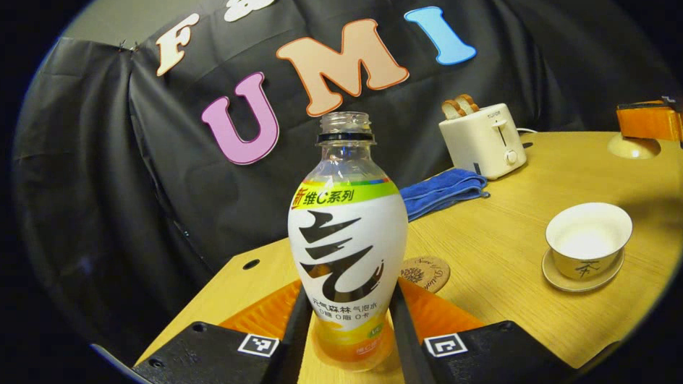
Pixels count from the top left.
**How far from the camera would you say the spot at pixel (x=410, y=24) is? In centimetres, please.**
57.9

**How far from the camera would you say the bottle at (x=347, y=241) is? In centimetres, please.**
9.0

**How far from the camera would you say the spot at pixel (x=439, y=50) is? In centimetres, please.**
59.4

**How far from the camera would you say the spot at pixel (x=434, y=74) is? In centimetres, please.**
62.4

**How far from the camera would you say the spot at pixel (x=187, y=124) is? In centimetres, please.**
65.7

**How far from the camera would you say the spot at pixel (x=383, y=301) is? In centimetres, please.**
10.8

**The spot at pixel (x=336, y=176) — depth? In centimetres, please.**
9.8

